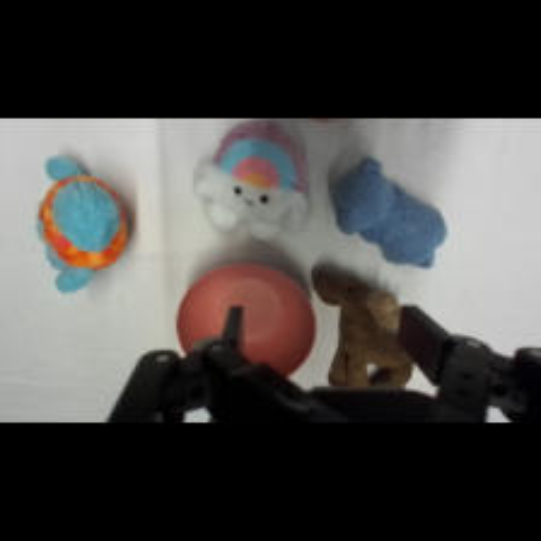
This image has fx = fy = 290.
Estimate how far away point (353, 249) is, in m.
0.40
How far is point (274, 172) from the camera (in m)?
0.31
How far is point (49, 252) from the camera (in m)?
0.37
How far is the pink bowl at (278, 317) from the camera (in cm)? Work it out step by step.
Actual size ≈ 17.9 cm
Opposite edges: (184, 299), (316, 331)
Size in the image = √((316 − 184)² + (331 − 299)²) = 136 px
Depth = focal length × actual size ÷ size in the image = 290 × 17.9 ÷ 136 = 38.2 cm
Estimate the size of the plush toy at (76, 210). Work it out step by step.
Actual size ≈ 13.4 cm
Opposite edges: (58, 159), (97, 268)
Size in the image = √((97 − 58)² + (268 − 159)²) = 116 px
